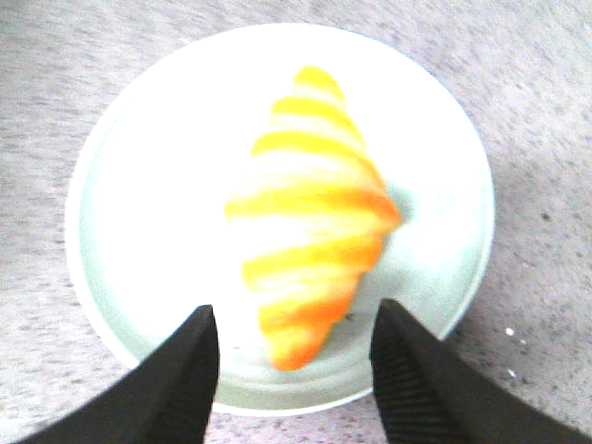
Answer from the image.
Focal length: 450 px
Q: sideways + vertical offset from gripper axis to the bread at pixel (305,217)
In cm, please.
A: Right by 0.3 centimetres, then up by 0.1 centimetres.
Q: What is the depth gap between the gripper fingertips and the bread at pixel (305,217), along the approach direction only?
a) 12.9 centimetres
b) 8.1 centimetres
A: b
